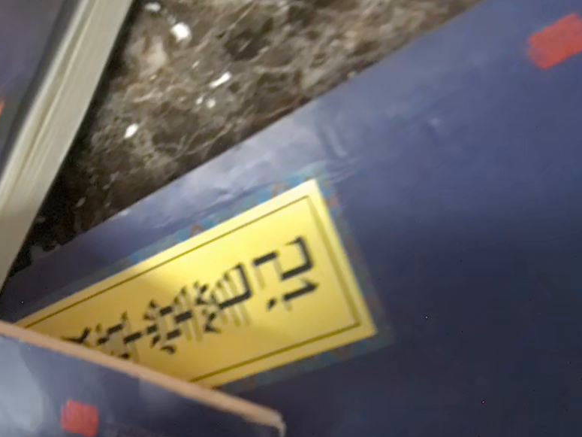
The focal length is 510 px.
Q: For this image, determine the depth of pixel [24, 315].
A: 118 millimetres from the camera.
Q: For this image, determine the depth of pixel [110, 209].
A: 145 millimetres from the camera.
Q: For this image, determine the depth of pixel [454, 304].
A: 102 millimetres from the camera.
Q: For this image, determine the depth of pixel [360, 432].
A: 101 millimetres from the camera.
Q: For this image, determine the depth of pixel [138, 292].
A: 113 millimetres from the camera.
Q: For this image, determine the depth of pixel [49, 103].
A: 119 millimetres from the camera.
